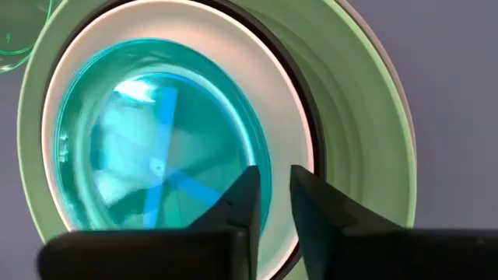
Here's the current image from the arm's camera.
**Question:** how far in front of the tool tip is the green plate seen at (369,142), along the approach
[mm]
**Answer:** Estimated 29 millimeters.

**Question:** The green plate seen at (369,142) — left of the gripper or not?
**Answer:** no

